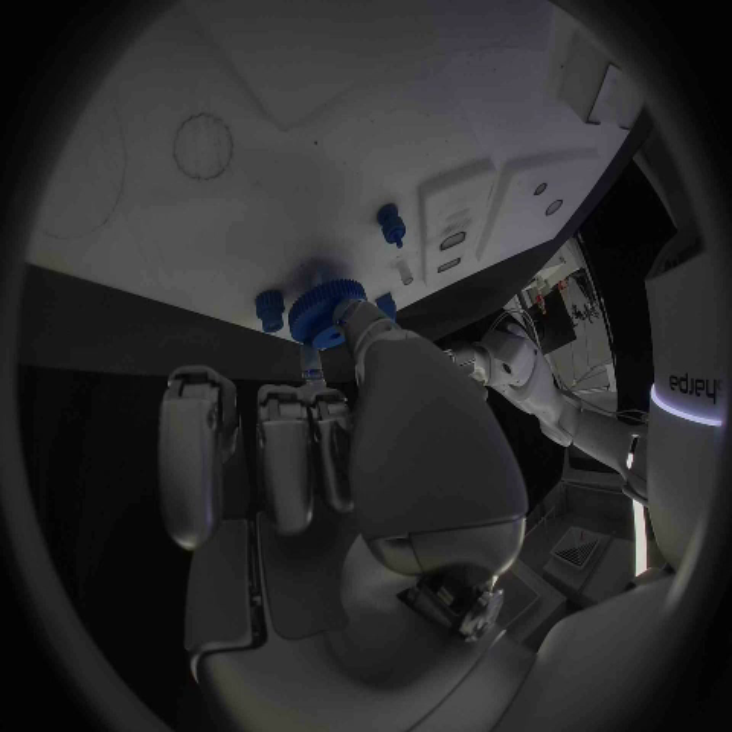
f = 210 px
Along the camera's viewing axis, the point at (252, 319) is sixteen centimetres out.
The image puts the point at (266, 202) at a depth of eight centimetres.
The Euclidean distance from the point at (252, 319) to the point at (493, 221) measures twenty-two centimetres.
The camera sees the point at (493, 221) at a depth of fourteen centimetres.
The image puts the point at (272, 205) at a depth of eight centimetres.
